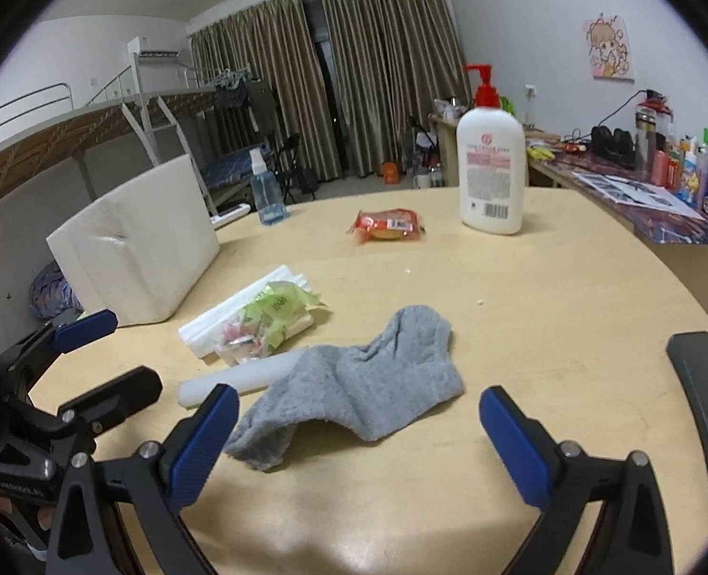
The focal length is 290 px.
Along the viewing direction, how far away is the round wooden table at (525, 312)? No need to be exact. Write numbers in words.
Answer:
Twenty centimetres.
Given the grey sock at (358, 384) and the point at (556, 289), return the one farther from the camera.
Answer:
The point at (556, 289).
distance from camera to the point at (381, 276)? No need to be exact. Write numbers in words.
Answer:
Twenty-eight centimetres.
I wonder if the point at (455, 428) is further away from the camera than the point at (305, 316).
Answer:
No.
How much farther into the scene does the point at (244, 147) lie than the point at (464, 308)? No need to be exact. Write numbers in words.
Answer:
Three hundred fourteen centimetres.
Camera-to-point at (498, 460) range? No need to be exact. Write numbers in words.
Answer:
Twelve centimetres.
